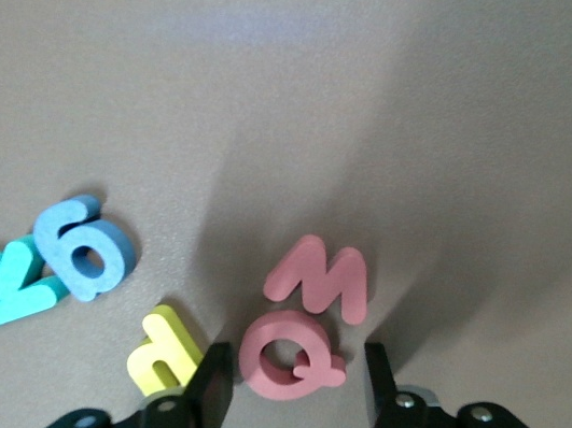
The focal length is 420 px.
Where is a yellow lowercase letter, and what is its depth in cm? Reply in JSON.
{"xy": [164, 350], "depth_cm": 14.3}
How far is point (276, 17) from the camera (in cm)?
12.4
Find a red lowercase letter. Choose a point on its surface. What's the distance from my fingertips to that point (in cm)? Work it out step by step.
Where the fingertips would meet: at (298, 361), depth ≈ 16.4 cm
Red lowercase letter: at (321, 279), depth ≈ 13.6 cm
Forward = object depth - fingertip depth = 13.6 - 16.4 = -2.8 cm
Right of the fingertips ≈ 0.9 cm
Down from the fingertips ≈ -3.7 cm
Straight-line distance = √(forward² + right² + down²) = √((-2.8)² + 0.9² + (-3.7)²) = 4.7 cm
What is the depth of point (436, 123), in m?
0.132
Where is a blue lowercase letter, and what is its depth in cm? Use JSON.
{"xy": [84, 251], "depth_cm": 13.9}
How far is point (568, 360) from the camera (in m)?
0.154
